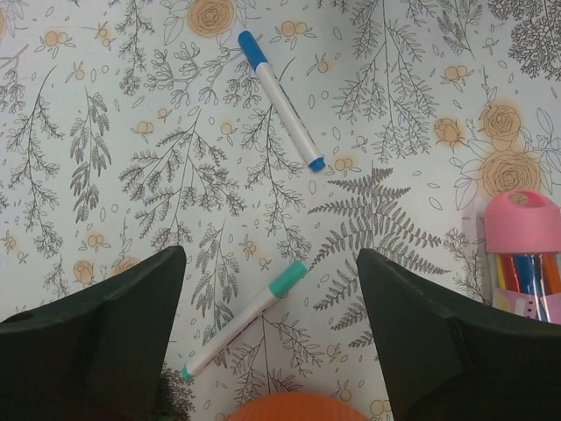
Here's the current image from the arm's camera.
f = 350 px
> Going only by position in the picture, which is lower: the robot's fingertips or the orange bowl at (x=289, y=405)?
The orange bowl at (x=289, y=405) is lower in the picture.
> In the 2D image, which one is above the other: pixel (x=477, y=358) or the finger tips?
In the 2D image, the finger tips are above pixel (x=477, y=358).
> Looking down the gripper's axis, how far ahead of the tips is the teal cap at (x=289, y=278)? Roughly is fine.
Around 0.04 m forward.
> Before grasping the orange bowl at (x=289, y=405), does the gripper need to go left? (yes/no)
no
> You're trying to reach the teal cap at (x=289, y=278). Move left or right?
Should be right.
